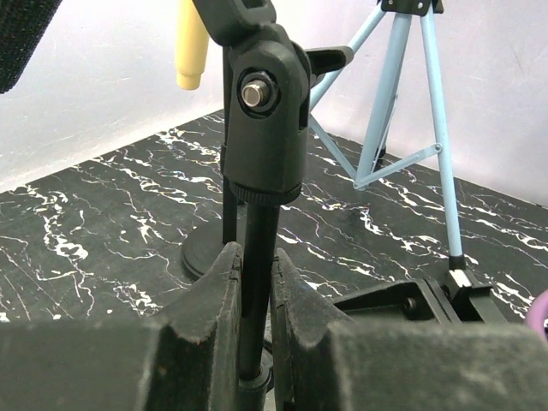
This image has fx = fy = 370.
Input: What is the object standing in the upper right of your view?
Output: A light blue tripod
Input: Is the surface at (314, 222) farther from the camera than the surface at (305, 264), or is it the other way around?
Output: surface at (314, 222)
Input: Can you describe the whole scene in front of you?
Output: My dark gripper fingers are closed around a black pole that has a chunky adjustable joint with a metal bolt near its top. Behind it is a black surface with white marble-like veins, set against plain pale walls. A light blue tripod stands at the upper right, and a yellow object hangs into view at the top.
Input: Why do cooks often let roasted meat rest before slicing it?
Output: Resting helps the meat keep more of its juices when it is cut.
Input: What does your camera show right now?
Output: It shows my gripper holding a black pole with a jointed top, with a light blue tripod standing on a black-and-white veined surface behind it.
Input: I want the one farther from the camera, the black tripod mic pole at pixel (255, 257) or the surface at (28, 135).
Output: surface at (28, 135)
